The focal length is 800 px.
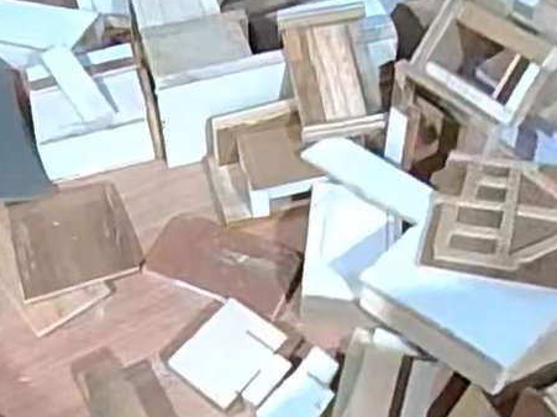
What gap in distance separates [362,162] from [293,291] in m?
0.132

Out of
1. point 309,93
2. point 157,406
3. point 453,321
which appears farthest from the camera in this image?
point 309,93

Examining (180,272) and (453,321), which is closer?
(453,321)

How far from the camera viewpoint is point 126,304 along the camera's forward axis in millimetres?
704

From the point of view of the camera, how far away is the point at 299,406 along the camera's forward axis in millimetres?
624

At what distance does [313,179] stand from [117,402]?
257 mm

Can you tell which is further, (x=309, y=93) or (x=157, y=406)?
(x=309, y=93)

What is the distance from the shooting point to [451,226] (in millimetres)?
648

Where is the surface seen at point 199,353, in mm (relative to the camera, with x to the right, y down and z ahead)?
(-65, 118, 655)

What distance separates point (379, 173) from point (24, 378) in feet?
1.158

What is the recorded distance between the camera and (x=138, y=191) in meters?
0.794

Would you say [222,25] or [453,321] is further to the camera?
[222,25]

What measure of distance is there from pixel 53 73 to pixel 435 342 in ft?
1.495

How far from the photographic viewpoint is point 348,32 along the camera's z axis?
0.737 m

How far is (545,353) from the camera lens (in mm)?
623

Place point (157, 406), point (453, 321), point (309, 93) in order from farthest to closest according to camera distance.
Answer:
point (309, 93)
point (157, 406)
point (453, 321)

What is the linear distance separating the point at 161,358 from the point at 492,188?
30.9cm

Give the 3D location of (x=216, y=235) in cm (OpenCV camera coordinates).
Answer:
(-5.8, 2.5, 74.5)

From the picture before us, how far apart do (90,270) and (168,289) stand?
7.5 centimetres

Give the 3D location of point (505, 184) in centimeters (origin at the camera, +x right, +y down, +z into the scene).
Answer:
(18.7, -2.1, 68.2)

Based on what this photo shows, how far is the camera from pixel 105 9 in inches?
35.94

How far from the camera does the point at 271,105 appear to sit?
760 mm

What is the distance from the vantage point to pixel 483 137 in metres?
0.693
